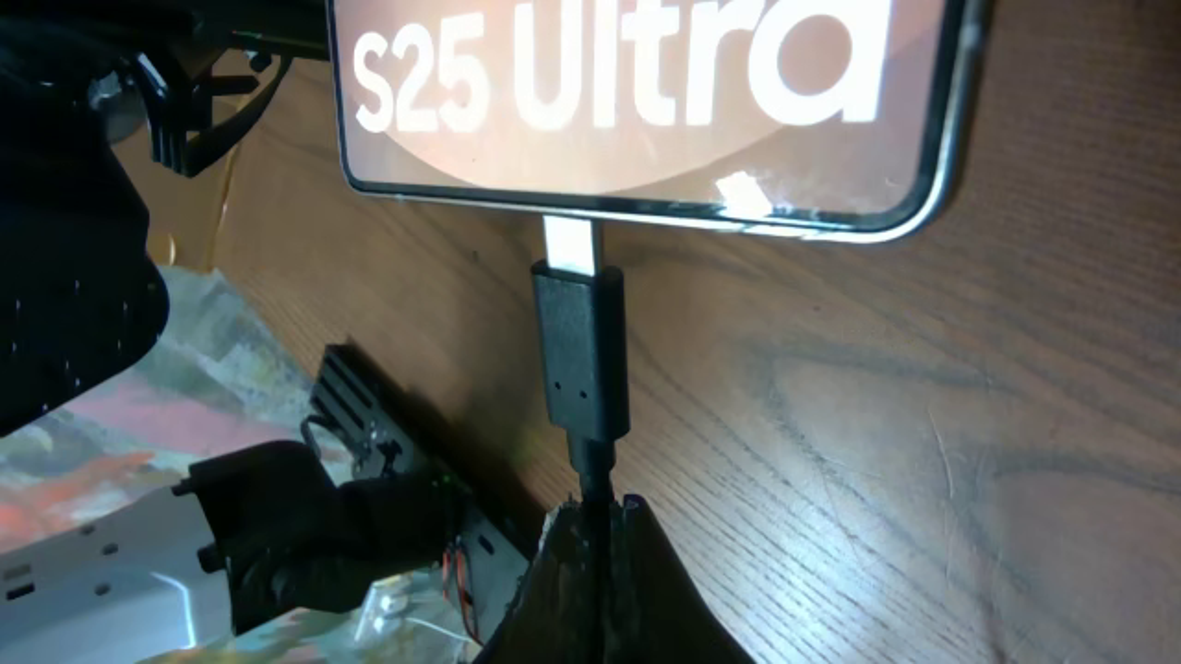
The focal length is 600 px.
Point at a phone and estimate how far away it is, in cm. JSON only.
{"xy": [751, 117], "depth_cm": 5.8}
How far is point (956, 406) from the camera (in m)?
0.240
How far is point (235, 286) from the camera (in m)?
0.707
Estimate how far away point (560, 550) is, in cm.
7.4
